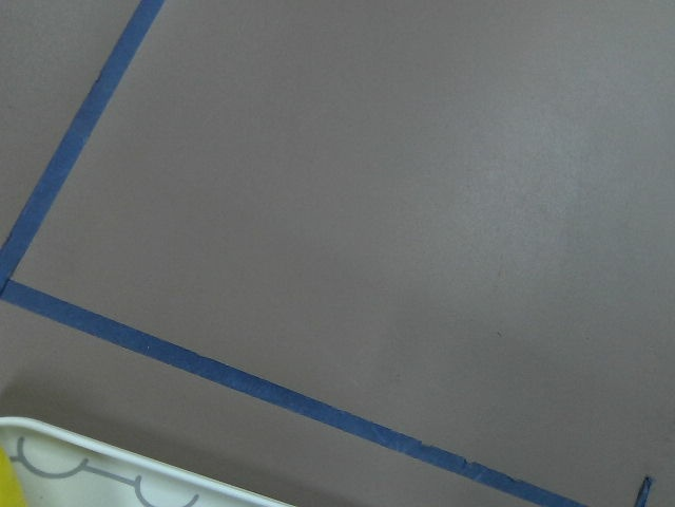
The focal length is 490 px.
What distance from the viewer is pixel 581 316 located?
0.319m

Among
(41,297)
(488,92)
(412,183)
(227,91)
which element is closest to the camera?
(41,297)

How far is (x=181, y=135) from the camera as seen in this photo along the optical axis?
254 mm

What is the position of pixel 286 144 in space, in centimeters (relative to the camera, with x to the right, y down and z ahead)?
(-2.8, -6.2, 27.0)

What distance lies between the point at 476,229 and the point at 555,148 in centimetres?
8.4

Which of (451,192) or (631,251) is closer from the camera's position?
(451,192)

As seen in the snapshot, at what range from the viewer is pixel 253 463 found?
25.1 cm

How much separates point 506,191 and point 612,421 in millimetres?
166

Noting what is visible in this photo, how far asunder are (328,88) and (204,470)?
0.703 ft

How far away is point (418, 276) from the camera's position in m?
0.287

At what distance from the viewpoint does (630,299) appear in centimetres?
33.2

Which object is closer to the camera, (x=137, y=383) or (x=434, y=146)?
(x=137, y=383)

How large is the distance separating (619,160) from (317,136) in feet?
0.710

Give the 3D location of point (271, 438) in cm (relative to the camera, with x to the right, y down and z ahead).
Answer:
(-3.4, 9.5, 25.5)

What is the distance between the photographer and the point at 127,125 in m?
0.246

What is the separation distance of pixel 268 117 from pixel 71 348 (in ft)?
0.500

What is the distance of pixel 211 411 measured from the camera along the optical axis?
0.810 ft

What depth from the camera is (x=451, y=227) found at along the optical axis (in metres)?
0.296

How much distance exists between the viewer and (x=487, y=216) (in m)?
0.304

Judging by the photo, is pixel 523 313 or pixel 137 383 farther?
pixel 523 313

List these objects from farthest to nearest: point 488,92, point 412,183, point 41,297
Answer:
point 488,92 > point 412,183 > point 41,297

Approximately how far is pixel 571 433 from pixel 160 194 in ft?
0.929

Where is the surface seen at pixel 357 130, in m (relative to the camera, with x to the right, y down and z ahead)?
(0.011, -0.073, 0.283)
